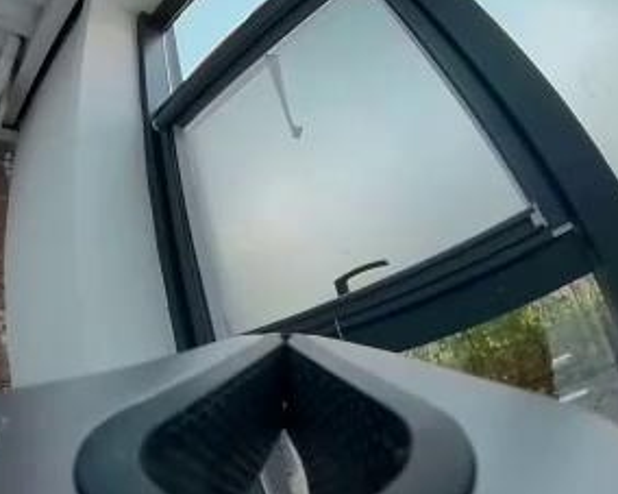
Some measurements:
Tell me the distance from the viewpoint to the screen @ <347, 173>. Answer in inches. 27.1 in
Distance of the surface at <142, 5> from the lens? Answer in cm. 109.3 cm
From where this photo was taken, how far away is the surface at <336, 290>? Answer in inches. 27.4 in
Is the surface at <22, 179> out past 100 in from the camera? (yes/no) no
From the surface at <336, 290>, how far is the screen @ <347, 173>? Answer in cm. 25.0 cm
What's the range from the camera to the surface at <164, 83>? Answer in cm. 108.0 cm
